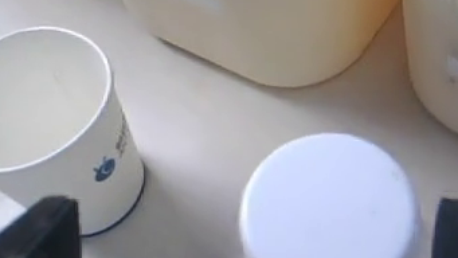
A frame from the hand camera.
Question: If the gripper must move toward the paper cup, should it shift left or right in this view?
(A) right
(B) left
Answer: B

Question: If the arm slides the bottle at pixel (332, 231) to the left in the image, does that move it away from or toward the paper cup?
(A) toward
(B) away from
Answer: A

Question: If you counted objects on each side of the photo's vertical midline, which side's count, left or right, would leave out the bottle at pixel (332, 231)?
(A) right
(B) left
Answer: B

